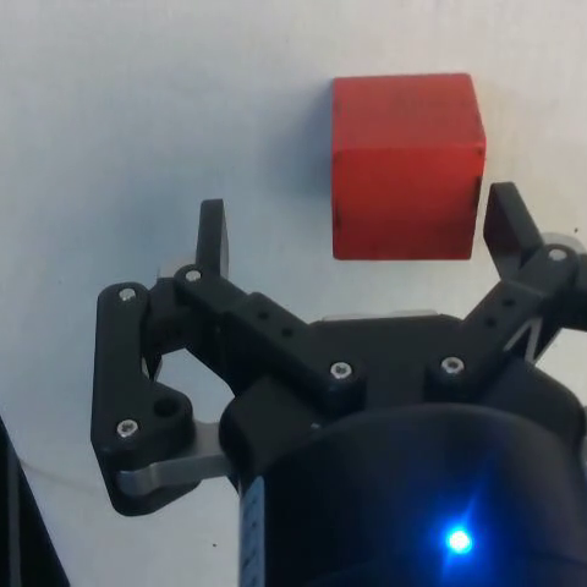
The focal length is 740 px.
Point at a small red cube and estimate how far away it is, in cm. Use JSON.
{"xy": [405, 165], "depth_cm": 24.7}
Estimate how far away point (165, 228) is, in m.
0.338
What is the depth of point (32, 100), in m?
0.301
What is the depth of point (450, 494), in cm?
10.7
